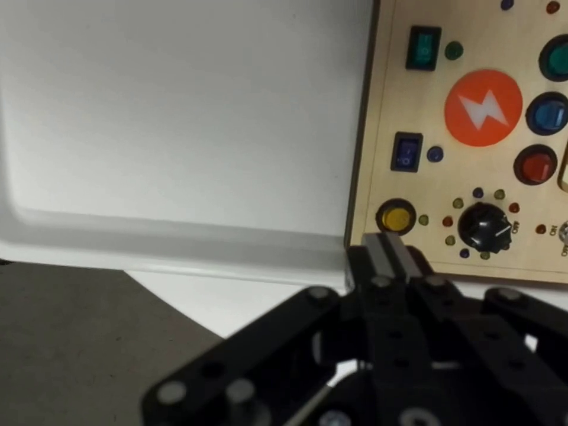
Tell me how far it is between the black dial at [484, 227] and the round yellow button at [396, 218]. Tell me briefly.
roughly 4.9 cm
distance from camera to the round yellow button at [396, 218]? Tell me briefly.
Approximately 25.3 cm.
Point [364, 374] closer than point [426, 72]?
Yes.
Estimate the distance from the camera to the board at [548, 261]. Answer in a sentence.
It's about 25.2 cm away.
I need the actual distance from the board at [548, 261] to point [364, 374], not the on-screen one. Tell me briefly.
Straight line: 21.0 cm.
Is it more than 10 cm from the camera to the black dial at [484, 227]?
Yes.
